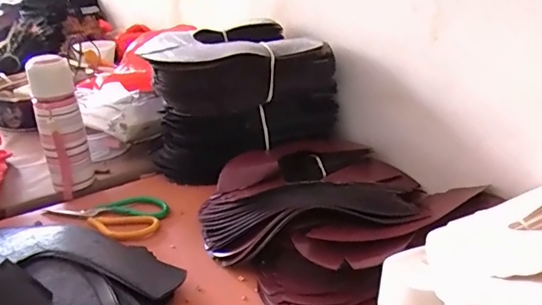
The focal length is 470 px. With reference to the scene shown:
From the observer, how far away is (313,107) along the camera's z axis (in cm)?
79.6

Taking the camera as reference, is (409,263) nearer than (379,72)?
Yes

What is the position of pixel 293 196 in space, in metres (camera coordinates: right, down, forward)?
(0.028, 0.054, 0.576)

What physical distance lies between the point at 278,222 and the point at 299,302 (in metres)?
0.095

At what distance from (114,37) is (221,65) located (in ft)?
2.838

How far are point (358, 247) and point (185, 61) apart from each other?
0.355m

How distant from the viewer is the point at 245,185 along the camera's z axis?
26.73 inches

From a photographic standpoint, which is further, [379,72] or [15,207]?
[379,72]

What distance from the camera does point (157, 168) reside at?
79.7cm

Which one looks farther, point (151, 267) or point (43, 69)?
point (43, 69)

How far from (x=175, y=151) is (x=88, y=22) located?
30.35 inches

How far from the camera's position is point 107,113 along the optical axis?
0.807 m

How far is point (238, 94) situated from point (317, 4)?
0.273 meters

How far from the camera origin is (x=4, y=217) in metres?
0.703

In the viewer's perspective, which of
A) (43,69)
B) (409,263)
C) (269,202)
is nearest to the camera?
(409,263)

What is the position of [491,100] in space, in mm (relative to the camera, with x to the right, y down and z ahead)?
(295, -70, 627)

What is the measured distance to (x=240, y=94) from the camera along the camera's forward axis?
0.717m

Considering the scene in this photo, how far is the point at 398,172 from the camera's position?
2.397 ft

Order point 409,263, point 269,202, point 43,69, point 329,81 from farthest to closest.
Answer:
point 329,81, point 43,69, point 269,202, point 409,263

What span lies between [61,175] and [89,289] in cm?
28.6

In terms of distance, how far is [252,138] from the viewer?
2.518ft

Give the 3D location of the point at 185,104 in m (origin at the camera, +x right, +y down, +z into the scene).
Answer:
(-0.129, -0.073, 0.710)

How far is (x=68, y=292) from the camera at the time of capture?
506 millimetres
